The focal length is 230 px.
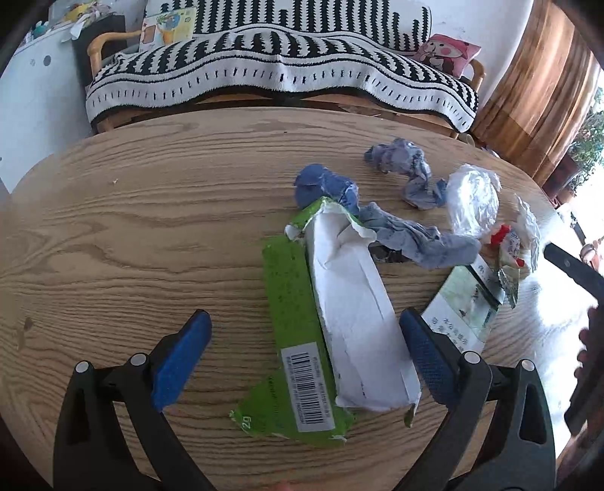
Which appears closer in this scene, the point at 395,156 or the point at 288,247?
the point at 288,247

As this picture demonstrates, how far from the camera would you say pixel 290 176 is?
0.187 meters

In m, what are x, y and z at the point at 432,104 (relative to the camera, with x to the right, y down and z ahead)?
(0.521, -0.563, 0.704)

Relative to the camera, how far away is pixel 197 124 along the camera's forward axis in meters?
0.224

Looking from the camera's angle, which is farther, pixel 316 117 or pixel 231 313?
pixel 316 117

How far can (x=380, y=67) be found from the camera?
1.936 ft

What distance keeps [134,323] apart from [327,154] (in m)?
0.212

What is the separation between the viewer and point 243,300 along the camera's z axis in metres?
0.126

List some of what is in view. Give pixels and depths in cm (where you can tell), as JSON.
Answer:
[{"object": "small printed box", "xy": [464, 302], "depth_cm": 12.8}, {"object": "clear plastic wad", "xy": [472, 196]}]

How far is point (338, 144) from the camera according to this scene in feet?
0.744

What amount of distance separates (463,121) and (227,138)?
1.079 metres

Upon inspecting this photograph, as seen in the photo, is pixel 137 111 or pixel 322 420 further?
pixel 137 111

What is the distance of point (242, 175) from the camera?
0.182m

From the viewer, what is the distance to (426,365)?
7.3 centimetres

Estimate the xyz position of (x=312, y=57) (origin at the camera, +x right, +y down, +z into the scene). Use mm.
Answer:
(29, -591, 558)

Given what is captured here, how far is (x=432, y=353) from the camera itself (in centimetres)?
7.2

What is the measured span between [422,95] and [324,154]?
2.625 feet

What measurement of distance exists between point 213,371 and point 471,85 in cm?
133.5
